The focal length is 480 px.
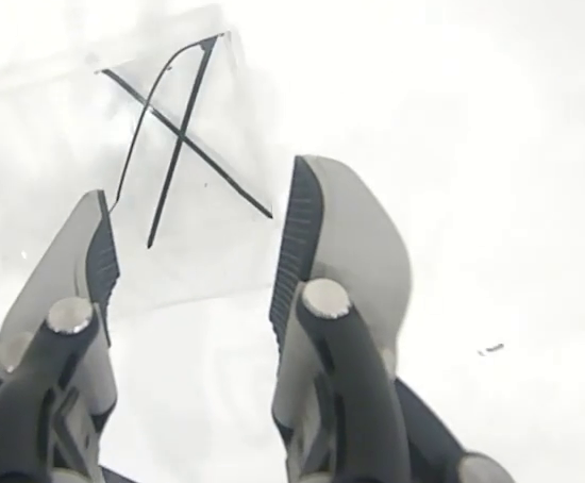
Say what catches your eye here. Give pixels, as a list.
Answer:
- flat clear plastic sleeve (217, 270)

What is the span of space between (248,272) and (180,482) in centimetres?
16.6

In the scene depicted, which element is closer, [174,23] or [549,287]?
[174,23]

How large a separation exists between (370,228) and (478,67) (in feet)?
0.378

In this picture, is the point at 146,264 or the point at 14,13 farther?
the point at 146,264

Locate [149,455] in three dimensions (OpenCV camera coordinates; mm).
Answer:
(-89, 128, 287)

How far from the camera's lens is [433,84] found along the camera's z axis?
0.187 m

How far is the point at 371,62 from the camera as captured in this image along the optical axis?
0.178 m

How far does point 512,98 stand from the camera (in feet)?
0.640

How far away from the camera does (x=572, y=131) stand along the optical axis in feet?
0.678

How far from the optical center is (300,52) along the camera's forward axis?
171 mm

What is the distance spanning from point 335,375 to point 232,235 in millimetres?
138

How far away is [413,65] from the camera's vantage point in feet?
0.594

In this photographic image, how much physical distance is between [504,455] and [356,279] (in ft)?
0.896

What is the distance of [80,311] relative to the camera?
0.082m

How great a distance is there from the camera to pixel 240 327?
0.241 metres

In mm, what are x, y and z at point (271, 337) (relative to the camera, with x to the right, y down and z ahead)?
(-14, 47, 247)

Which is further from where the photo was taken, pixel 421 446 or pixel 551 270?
pixel 551 270
